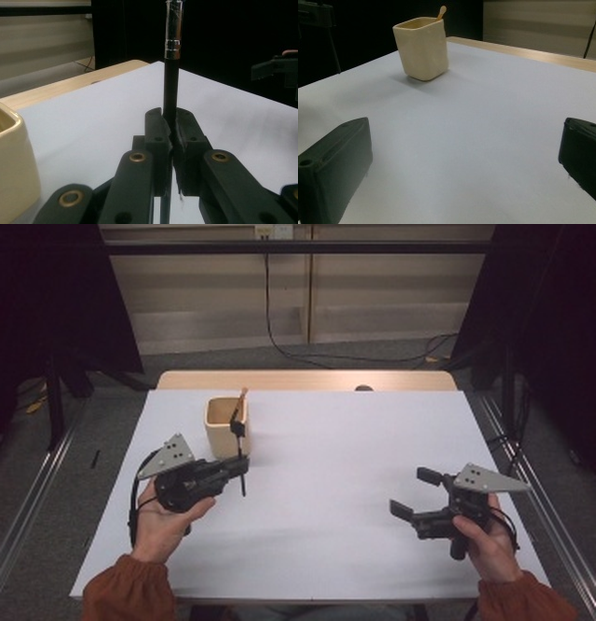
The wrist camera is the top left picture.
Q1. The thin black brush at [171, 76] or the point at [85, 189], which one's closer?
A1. The point at [85, 189].

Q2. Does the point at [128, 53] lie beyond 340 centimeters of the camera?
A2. Nope.

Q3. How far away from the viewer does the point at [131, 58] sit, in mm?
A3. 1542 millimeters.

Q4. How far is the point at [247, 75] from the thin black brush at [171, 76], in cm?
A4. 103.9 centimeters.

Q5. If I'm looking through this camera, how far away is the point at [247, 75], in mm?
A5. 998 millimeters.

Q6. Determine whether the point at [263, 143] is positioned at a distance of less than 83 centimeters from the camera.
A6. Yep.

